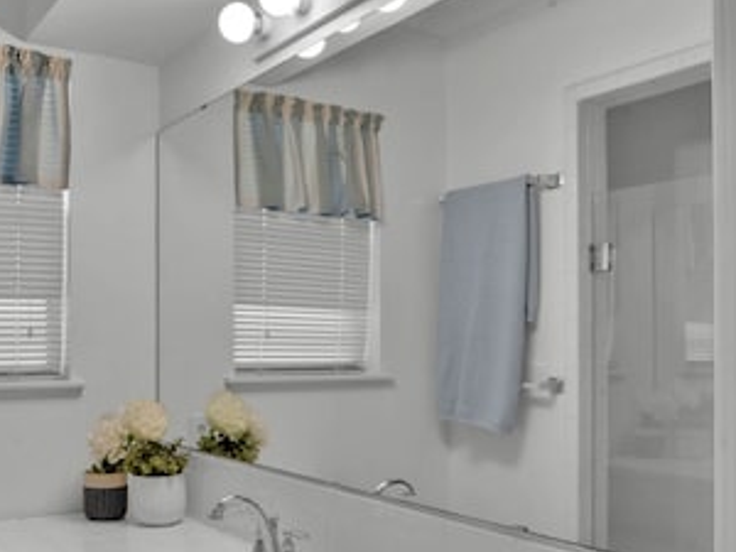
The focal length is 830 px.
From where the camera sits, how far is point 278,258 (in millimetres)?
2177

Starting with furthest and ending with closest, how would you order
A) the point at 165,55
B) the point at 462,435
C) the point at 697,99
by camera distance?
the point at 165,55 → the point at 462,435 → the point at 697,99

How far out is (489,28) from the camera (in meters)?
1.64

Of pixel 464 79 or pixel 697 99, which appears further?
pixel 464 79

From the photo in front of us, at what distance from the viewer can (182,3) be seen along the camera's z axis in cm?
226

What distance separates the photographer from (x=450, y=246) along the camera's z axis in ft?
5.51

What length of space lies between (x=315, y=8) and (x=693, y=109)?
1.00m

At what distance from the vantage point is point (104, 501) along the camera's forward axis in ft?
7.36

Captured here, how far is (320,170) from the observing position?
2.03 metres

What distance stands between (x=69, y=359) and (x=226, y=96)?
0.91 meters

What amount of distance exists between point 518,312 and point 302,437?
28.5 inches

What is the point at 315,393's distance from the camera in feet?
6.62

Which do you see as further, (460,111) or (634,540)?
(460,111)

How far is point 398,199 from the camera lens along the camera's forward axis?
1796 mm

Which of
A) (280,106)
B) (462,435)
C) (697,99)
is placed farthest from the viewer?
(280,106)

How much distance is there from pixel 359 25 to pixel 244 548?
1.27 metres

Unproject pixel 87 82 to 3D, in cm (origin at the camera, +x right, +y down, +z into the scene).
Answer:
(-87, -60, 250)

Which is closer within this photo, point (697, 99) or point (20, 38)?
point (697, 99)

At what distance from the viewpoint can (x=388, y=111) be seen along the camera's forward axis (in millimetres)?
1840

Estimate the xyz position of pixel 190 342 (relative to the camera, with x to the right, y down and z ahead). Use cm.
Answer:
(-54, 20, 243)

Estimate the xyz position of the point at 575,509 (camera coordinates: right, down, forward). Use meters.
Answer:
(0.33, 0.39, 1.41)

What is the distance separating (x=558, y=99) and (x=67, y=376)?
1.62 m

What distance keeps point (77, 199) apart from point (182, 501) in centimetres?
96
